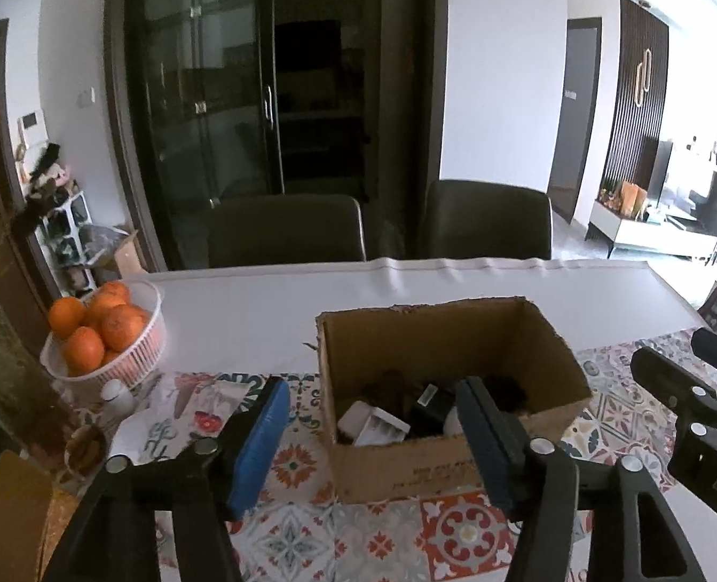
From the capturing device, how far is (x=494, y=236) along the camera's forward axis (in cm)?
83.2

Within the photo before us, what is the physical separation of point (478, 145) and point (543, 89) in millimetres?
454

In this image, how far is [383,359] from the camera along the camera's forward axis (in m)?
0.364

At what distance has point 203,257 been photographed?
173.6 centimetres

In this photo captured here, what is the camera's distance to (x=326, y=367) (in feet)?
0.919

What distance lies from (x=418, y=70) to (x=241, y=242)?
1.186 m

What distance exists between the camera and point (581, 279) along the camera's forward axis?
2.068 feet

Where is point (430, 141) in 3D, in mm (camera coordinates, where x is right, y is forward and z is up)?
(304, 1296, 653)

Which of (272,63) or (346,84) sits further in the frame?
(346,84)

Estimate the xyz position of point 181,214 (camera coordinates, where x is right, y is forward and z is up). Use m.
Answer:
(-0.962, 1.561, 0.419)

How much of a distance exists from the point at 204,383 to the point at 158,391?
6.6 centimetres

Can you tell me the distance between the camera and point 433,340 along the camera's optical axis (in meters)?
0.355

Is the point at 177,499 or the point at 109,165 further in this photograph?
the point at 109,165

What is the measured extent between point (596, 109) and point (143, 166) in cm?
335.3

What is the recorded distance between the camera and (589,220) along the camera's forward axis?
91.69 inches

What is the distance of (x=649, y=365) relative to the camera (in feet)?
0.347

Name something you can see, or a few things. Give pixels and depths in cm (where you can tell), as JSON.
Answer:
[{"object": "brown box", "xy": [14, 529]}, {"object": "open cardboard box", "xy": [463, 460], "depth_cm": 24.5}]

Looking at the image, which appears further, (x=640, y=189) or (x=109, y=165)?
(x=640, y=189)
